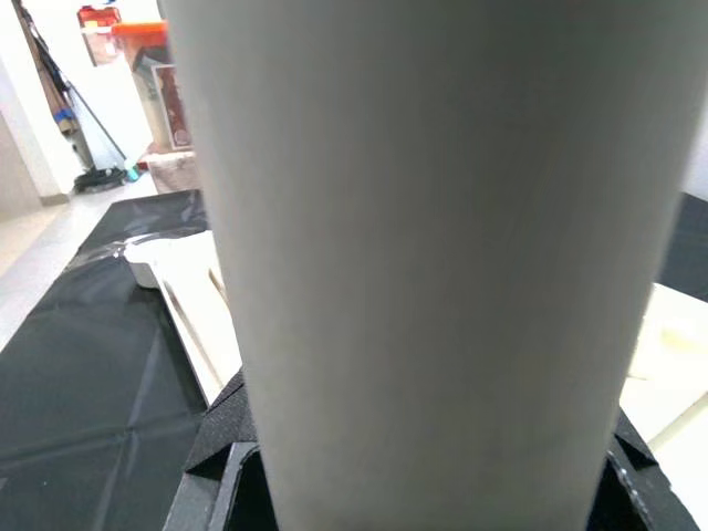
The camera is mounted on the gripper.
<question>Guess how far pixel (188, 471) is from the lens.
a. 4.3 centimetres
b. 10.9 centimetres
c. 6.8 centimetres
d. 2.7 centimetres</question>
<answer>c</answer>
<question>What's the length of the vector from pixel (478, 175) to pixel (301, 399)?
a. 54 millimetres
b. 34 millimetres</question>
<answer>b</answer>
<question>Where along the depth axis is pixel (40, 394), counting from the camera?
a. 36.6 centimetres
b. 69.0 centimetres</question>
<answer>a</answer>
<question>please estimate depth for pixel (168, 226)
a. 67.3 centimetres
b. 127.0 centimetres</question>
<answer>a</answer>
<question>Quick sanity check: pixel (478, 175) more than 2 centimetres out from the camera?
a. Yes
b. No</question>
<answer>a</answer>
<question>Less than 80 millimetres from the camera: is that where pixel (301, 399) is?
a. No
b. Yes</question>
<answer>b</answer>
